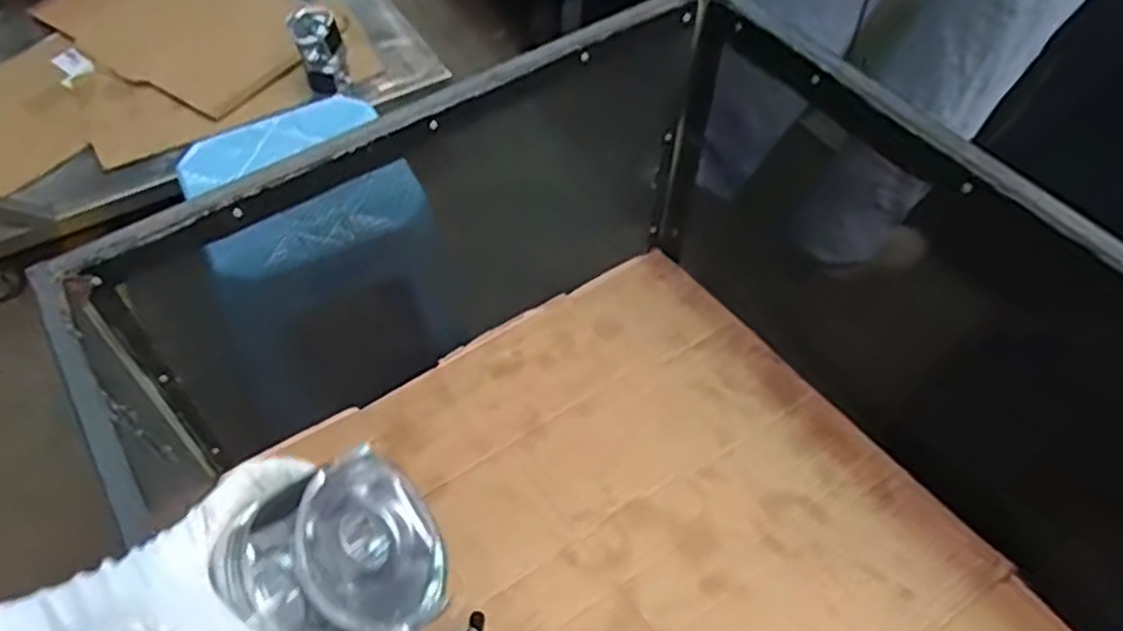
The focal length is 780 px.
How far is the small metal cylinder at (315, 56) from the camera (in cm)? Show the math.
Edges: (305, 5), (338, 92)
Real span ≈ 17.1 cm
Span in the image = √((338 - 305)² + (92 - 5)²) = 93 px
Distance from the camera = focal length · real span / span in the image = 780 · 17.1 / 93 = 143.4 cm
